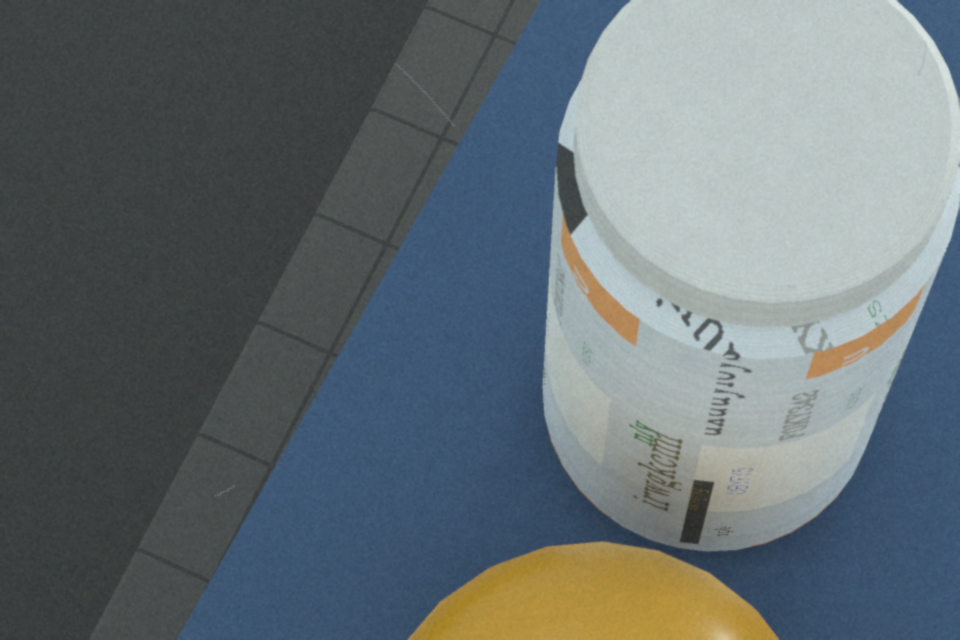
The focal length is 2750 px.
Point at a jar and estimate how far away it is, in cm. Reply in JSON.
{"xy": [741, 256], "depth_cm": 43.3}
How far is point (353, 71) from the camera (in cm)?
166.2
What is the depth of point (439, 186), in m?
0.587
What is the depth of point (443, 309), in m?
0.577
